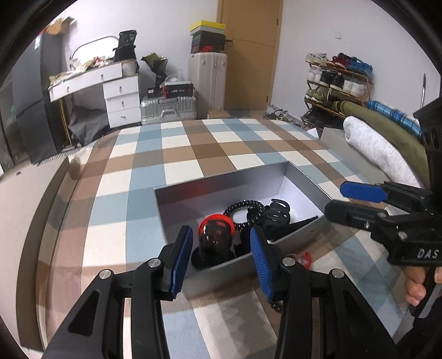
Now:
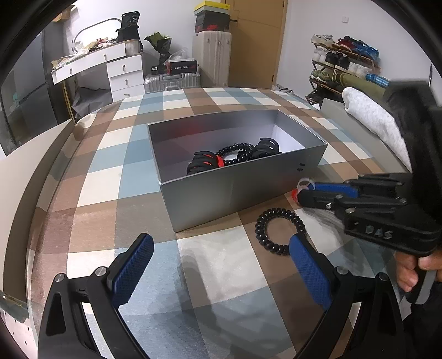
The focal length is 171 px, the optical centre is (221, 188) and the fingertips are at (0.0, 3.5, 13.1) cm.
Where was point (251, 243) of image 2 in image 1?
[264, 308]
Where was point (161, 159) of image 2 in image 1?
[167, 221]
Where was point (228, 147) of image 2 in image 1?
[236, 204]
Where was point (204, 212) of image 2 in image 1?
[218, 283]
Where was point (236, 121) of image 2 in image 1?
[245, 178]
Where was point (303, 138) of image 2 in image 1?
[312, 195]
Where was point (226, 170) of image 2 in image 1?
[243, 260]
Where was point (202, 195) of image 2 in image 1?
[218, 277]
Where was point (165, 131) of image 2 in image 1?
[172, 193]
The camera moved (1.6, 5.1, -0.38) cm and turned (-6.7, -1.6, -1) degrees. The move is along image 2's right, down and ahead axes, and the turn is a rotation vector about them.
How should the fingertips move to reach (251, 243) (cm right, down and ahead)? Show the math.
Same point in image 1: (264, 308)
Lens distortion: too large to triangulate
Depth by eye ≈ 14.9 cm
Right of the camera ≈ 2.8 cm
Down from the camera ≈ 5.1 cm
Offset = (right, down, depth) - fingertips = (2.8, 5.1, 14.9) - (0.0, 3.5, 13.1) = (2.8, 1.6, 1.8) cm
Between the fingers? no
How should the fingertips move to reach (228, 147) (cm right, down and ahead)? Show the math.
Same point in image 1: (236, 204)
Lens distortion: small
With the camera's turn undone = (236, 204) rotated by (6.7, 1.6, 1) degrees = (241, 184)
Shift in y = 184 - 147 = 37 px
Pixels from centre = 184 - 188 = -4 px
Depth = (focal length * move down - pixels from centre * move ahead) / shift = (171 * 5.1 - (-4) * (-0.38)) / 37 = (872.1 - 1.52) / 37 = 870.58 / 37 = 23.5 cm
Right of the camera ≈ 1.0 cm
Down from the camera ≈ -5.8 cm
Offset = (right, down, depth) - fingertips = (1.0, -5.8, 23.5) - (0.0, 3.5, 13.1) = (1.0, -9.3, 10.4) cm
Between the fingers? no
